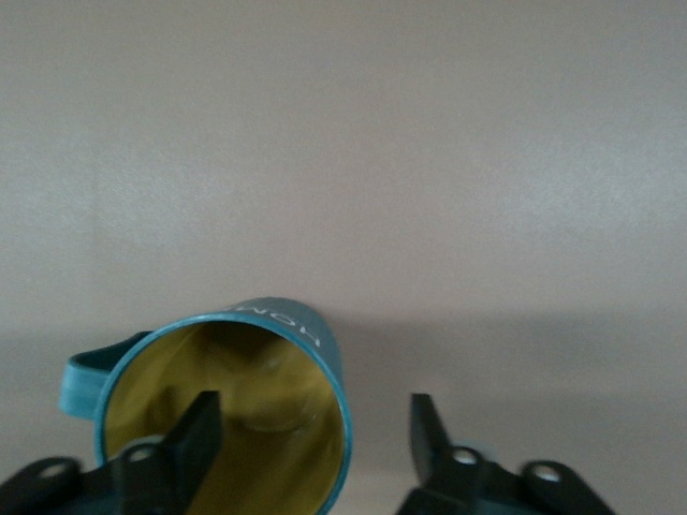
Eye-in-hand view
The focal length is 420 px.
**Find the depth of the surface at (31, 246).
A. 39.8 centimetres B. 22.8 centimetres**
B

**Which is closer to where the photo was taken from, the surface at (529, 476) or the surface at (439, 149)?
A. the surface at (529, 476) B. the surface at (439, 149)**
A

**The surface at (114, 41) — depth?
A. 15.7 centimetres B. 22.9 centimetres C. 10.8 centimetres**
B

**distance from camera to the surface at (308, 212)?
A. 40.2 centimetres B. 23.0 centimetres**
B

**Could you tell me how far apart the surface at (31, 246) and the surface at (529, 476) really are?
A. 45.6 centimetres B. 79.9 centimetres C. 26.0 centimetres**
C

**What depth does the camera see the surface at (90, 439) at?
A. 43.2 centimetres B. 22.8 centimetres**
B

